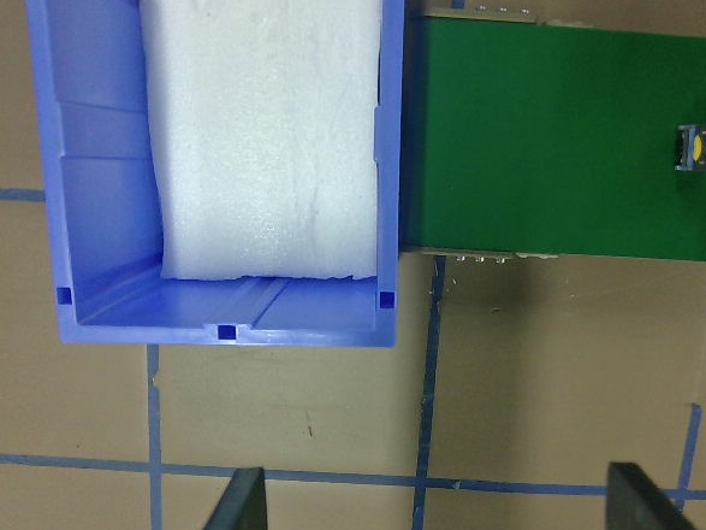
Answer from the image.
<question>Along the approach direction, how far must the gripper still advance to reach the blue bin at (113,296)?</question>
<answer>In the gripper's forward direction, the gap from the tips to the blue bin at (113,296) measures 8.3 in.</answer>
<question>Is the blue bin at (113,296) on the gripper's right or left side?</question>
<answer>The blue bin at (113,296) is positioned to the gripper's left.</answer>
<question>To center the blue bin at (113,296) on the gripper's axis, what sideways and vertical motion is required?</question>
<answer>The sideways and vertical offset from the gripper's axis to the blue bin at (113,296) is 7.7 in to the left and 0.8 in up.</answer>
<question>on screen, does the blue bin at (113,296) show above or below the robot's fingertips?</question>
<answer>In the photo, the blue bin at (113,296) is above the robot's fingertips.</answer>
